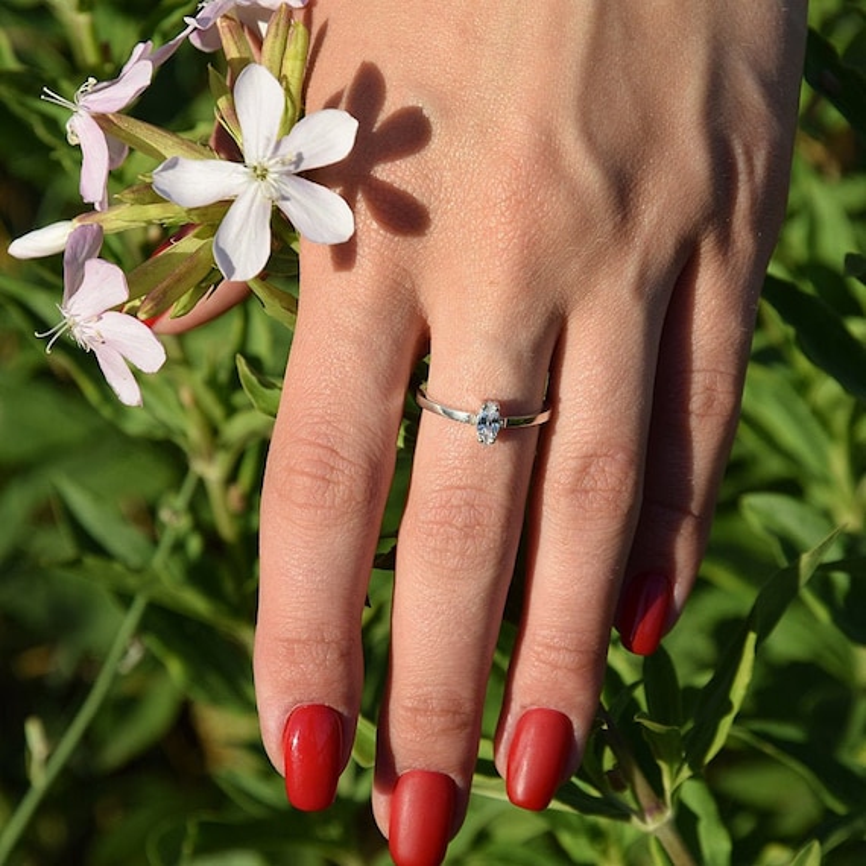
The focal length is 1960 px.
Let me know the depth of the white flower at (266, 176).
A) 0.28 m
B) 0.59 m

A

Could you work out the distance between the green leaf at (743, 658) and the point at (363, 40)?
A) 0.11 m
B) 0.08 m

A

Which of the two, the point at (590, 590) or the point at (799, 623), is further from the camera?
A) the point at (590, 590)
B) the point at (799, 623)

B

